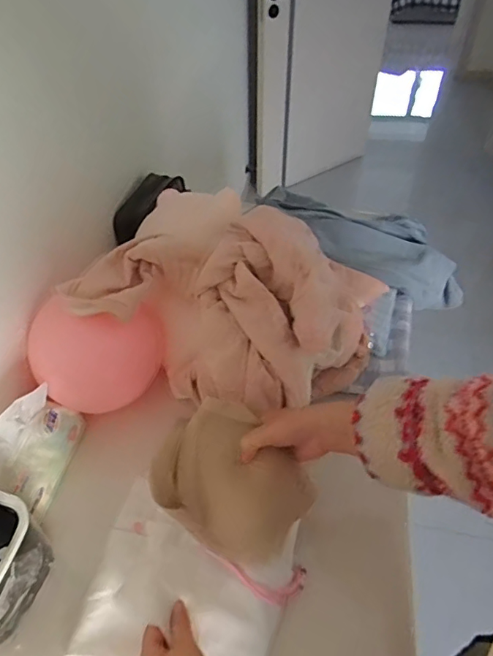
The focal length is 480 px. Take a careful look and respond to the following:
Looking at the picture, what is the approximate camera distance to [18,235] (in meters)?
1.439

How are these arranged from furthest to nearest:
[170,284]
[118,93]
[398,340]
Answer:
[118,93] → [398,340] → [170,284]

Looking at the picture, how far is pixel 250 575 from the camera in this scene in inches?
23.66

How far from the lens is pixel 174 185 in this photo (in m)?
1.119

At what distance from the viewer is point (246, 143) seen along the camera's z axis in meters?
2.405

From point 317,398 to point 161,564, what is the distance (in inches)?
13.32

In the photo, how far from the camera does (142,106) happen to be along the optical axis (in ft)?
5.729

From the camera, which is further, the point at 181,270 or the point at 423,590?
the point at 181,270

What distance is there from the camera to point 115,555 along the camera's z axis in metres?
0.645

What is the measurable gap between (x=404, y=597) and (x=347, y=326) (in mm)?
448

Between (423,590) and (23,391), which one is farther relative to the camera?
(23,391)

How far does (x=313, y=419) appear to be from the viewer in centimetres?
58.5

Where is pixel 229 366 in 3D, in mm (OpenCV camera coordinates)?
(-24, 52, 663)

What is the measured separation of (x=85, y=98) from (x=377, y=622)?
1643 millimetres

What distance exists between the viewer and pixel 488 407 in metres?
0.450

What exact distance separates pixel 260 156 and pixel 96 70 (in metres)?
1.219

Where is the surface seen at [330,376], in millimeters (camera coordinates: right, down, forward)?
(133, 76, 780)

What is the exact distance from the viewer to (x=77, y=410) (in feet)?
2.396

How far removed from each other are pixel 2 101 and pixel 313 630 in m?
1.497

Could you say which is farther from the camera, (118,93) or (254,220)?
(118,93)

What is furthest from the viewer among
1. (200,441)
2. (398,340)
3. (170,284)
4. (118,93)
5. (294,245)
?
(118,93)

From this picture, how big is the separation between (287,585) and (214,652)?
11.8 cm

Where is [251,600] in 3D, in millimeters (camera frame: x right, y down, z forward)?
(6, 319, 586)
